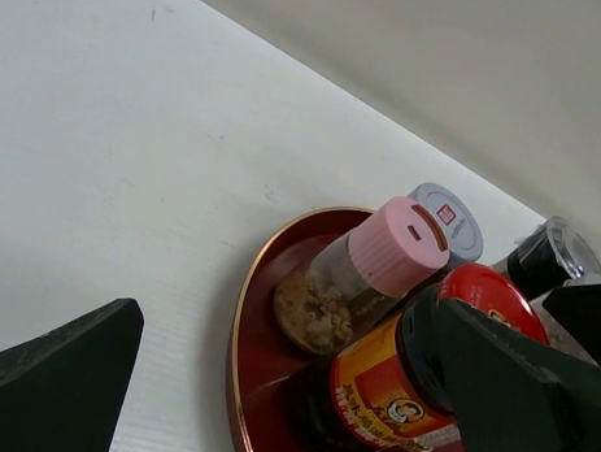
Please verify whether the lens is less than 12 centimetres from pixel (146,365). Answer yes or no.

no

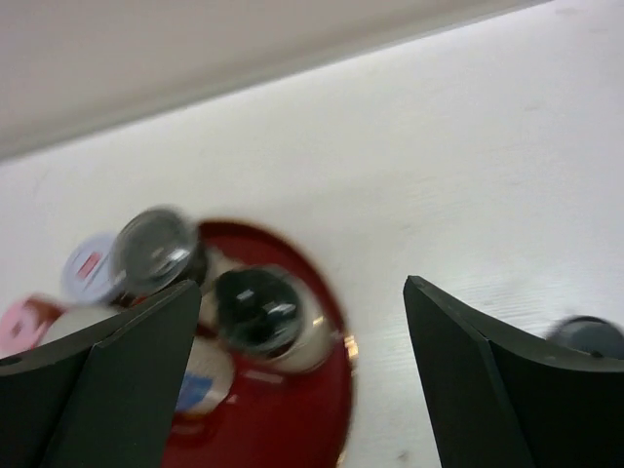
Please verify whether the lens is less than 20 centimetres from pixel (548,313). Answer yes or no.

no

